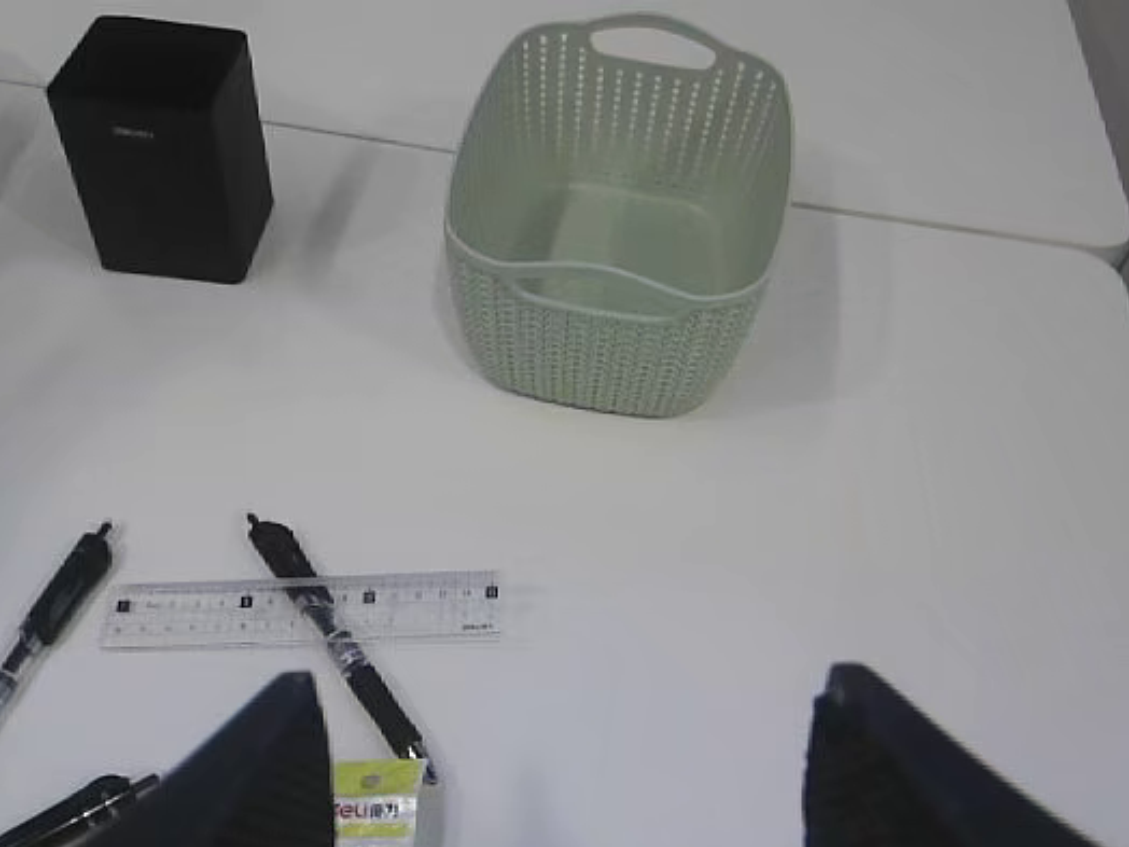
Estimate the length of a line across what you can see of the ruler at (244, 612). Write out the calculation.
Real span ≈ 15.9 cm
Edges: (105, 617), (499, 603)
Span in the image = sqrt((499 - 105)^2 + (617 - 603)^2) = 394 px
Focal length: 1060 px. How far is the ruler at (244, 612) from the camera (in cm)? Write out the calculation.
Depth = focal length * real span / span in the image = 1060 * 15.9 / 394 = 42.8 cm
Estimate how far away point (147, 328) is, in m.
0.536
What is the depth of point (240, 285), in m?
0.561
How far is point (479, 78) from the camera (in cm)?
69.6
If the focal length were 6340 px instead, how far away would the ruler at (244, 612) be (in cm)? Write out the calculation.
Depth = focal length * real span / span in the image = 6340 * 15.9 / 394 = 255.9 cm
